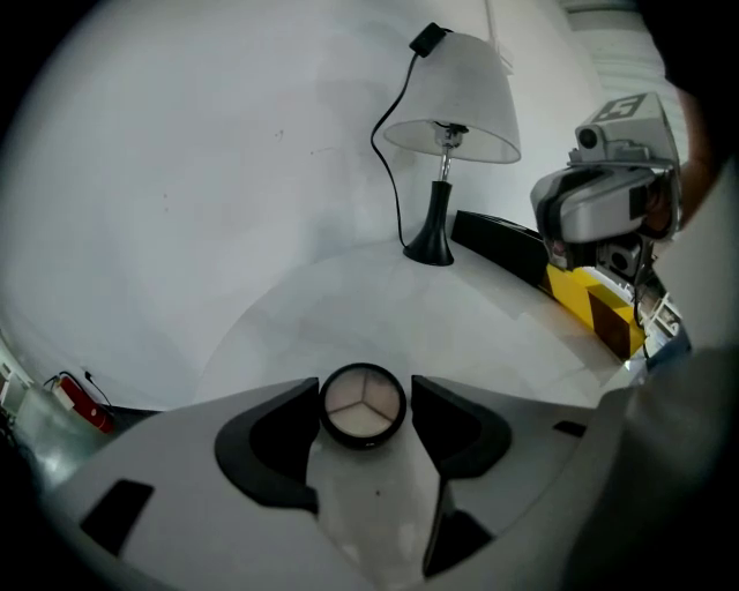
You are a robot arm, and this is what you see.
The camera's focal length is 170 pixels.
Is a white counter in the frame? Answer: yes
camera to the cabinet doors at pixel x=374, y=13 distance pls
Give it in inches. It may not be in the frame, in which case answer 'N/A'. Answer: N/A
Point to the round compact. It may not be in the frame, in which case answer 'N/A'. Answer: x=363, y=408
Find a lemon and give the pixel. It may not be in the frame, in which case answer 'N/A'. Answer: N/A
